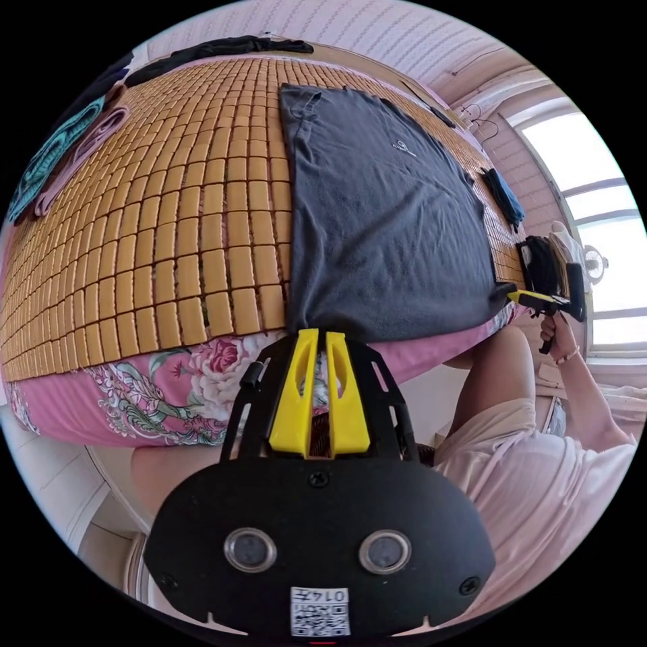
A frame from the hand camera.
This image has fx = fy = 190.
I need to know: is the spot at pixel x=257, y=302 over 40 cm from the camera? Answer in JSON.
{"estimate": false}
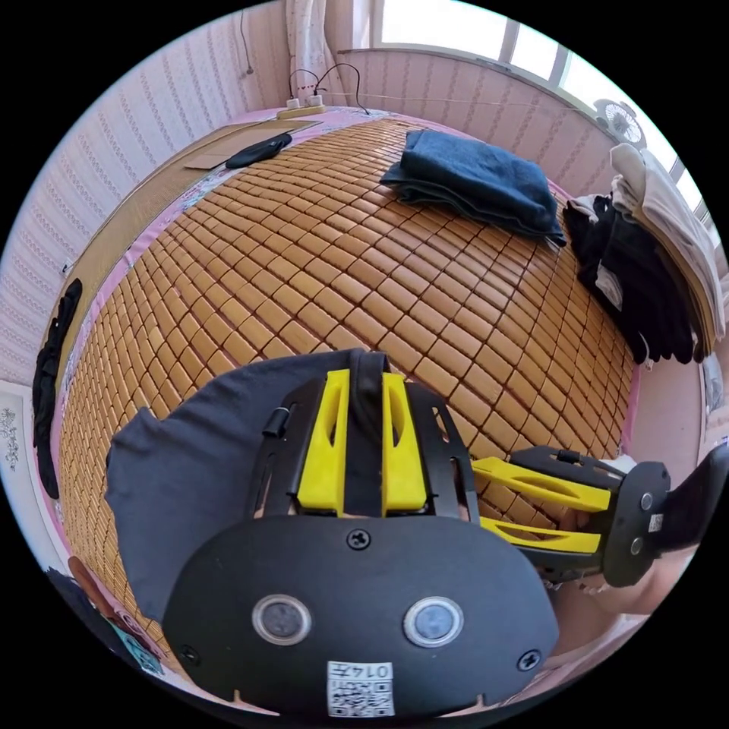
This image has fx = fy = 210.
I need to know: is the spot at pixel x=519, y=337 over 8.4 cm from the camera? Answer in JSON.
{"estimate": true}
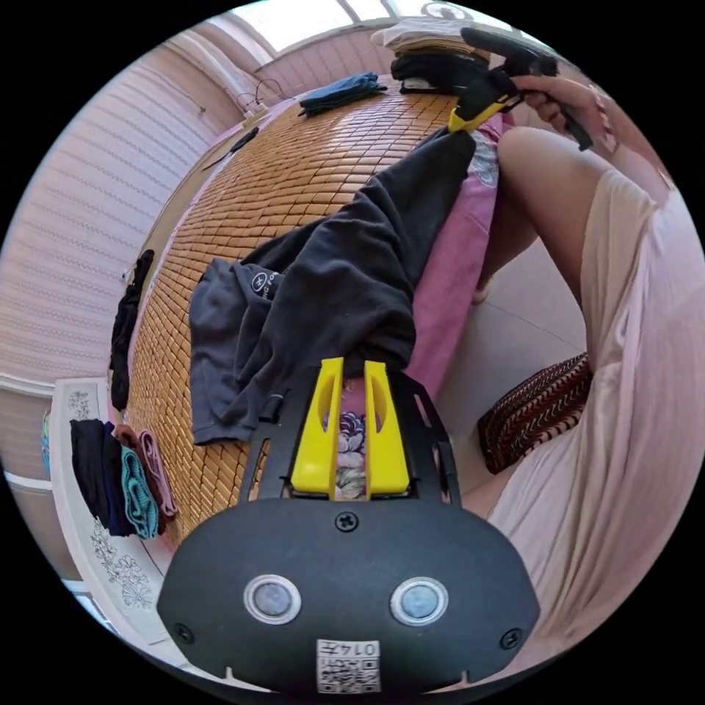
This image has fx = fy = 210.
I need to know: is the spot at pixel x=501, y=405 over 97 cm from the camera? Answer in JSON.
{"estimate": false}
